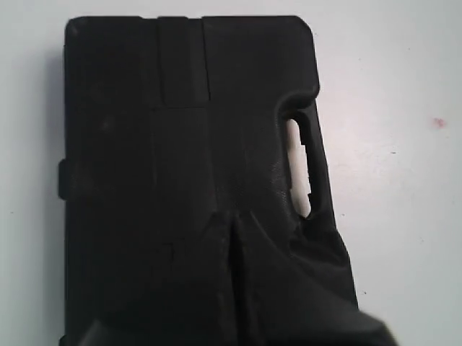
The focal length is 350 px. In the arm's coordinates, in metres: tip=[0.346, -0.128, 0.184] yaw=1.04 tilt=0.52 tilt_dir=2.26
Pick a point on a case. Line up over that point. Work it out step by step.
Case: pixel (181, 108)
Going straight down, the gripper lands at: (192, 223)
Gap right in the image ≈ -0.009 m
Gap up in the image ≈ 0.091 m
Image right, in the arm's axes = (cos(yaw), sin(yaw)) = (cos(1.04), sin(1.04)) = (0.506, 0.862)
Image up, in the arm's axes = (-sin(yaw), cos(yaw)) = (-0.862, 0.506)
Move = gap right · image right + gap up · image up = -0.009 · (0.506, 0.862) + 0.091 · (-0.862, 0.506) = (-0.083, 0.038) m
Goal = tip + move = (0.346, -0.128) + (-0.083, 0.038) = (0.263, -0.090) m
Distance to move = √((-0.083)² + 0.038²) = 0.091 m
Lined up to begin with (within 0.02 m)? 0.091 ≥ 0.02, so no
